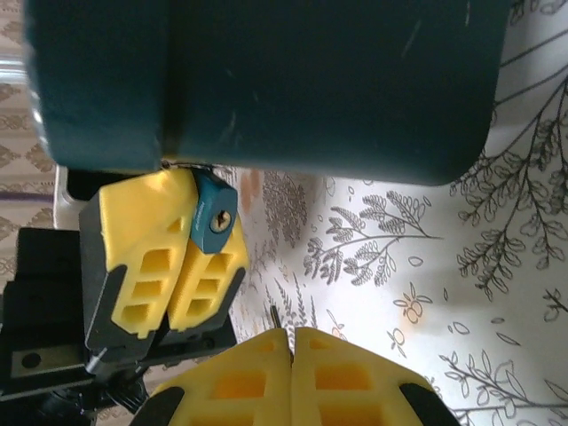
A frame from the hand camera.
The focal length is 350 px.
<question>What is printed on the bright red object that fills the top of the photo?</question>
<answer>It is dark teal, with no visible print.</answer>
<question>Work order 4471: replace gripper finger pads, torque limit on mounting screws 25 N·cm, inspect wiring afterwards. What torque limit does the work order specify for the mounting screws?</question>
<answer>The specified torque limit is 25 N·cm.</answer>
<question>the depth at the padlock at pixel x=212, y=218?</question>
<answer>11.9 cm</answer>
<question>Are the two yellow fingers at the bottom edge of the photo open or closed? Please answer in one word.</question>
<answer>Closed</answer>
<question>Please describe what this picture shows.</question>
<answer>Two grippers with yellow fingers, one of them holding a small blue object with a round metal fitting, are seen beside a large dark teal object over a white surface patterned with leaves and branches.</answer>
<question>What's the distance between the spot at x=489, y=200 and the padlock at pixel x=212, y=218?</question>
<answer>8.3 cm</answer>
